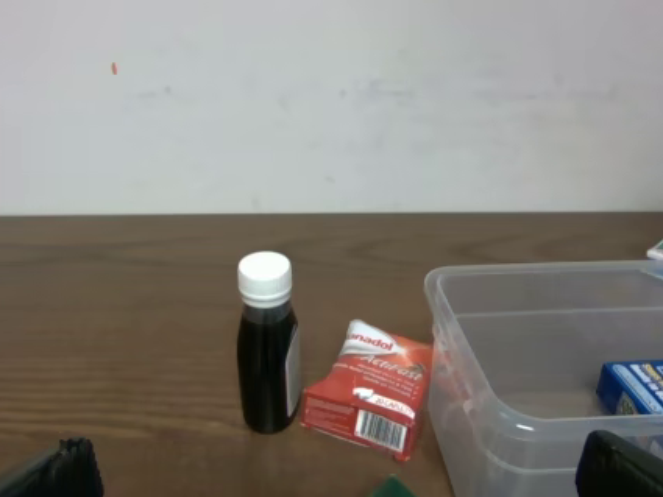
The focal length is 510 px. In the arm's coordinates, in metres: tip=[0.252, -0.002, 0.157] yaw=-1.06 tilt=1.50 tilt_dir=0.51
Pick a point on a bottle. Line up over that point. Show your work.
Bottle: pixel (269, 326)
Going straight down, the gripper lands: below the image
Gap right in the image ≈ -0.028 m
Gap up in the image ≈ 0.166 m
Image right, in the arm's axes = (cos(yaw), sin(yaw)) = (cos(-1.06), sin(-1.06)) = (0.489, -0.872)
Image up, in the arm's axes = (-sin(yaw), cos(yaw)) = (0.872, 0.489)
Move = gap right * image right + gap up * image up = -0.028 * (0.489, -0.872) + 0.166 * (0.872, 0.489) = (0.131, 0.106) m
Target = tip + move = (0.252, -0.002) + (0.131, 0.106) = (0.383, 0.104) m
Length of the move = sqrt(0.131^2 + 0.106^2) = 0.169 m
Lined up to begin with (within 0.02 m)? 0.169 >= 0.02, so no
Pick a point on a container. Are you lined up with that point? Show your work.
Container: pixel (535, 321)
Going straight down, the gripper lands: below the image
Gap right in the image ≈ 0.136 m
Gap up in the image ≈ 0.196 m
Image right, in the arm's axes = (cos(yaw), sin(yaw)) = (cos(-1.06), sin(-1.06)) = (0.489, -0.872)
Image up, in the arm's axes = (-sin(yaw), cos(yaw)) = (0.872, 0.489)
Move = gap right * image right + gap up * image up = 0.136 * (0.489, -0.872) + 0.196 * (0.872, 0.489) = (0.237, -0.023) m
Target = tip + move = (0.252, -0.002) + (0.237, -0.023) = (0.489, -0.025) m
Length of the move = sqrt(0.237^2 + (-0.023)^2) = 0.238 m
Lined up (within 0.02 m)? 0.238 >= 0.02, so no
